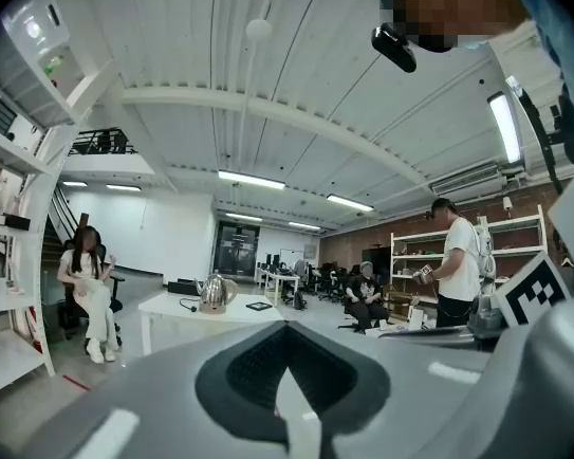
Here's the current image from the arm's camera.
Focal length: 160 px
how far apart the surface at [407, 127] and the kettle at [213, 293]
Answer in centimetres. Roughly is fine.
About 266cm.
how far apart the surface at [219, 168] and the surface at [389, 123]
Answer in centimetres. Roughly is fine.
About 301cm.
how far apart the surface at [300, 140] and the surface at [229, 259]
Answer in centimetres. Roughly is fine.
About 403cm.
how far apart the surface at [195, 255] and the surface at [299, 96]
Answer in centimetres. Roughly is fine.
About 406cm.
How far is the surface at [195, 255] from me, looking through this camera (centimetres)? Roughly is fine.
About 382cm.
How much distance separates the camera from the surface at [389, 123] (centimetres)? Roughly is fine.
About 162cm.
